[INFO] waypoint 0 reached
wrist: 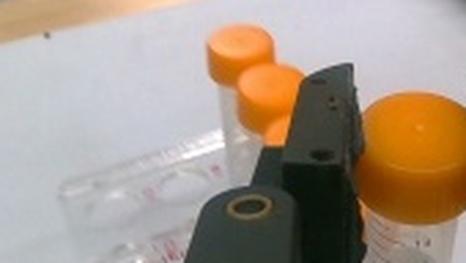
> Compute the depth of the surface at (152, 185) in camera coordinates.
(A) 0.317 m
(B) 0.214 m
(B) 0.214 m
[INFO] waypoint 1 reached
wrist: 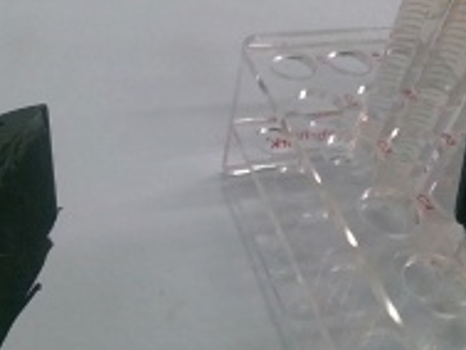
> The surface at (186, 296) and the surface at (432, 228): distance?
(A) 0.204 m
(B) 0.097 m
(B) 0.097 m
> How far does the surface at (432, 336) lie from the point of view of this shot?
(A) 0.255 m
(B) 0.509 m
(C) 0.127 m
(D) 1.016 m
(C) 0.127 m
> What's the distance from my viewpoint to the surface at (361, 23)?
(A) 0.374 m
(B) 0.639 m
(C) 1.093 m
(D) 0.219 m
(A) 0.374 m
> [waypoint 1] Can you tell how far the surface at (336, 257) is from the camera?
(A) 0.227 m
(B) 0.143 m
(A) 0.227 m
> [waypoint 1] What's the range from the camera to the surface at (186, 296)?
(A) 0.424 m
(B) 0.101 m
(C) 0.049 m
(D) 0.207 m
(D) 0.207 m
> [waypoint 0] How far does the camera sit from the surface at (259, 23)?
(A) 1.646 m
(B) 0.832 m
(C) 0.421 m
(C) 0.421 m
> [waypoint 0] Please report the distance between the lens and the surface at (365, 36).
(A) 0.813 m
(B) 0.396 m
(B) 0.396 m
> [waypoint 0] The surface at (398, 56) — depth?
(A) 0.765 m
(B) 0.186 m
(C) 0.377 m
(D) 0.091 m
(C) 0.377 m
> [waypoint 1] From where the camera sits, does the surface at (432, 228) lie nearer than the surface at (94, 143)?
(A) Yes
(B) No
(A) Yes
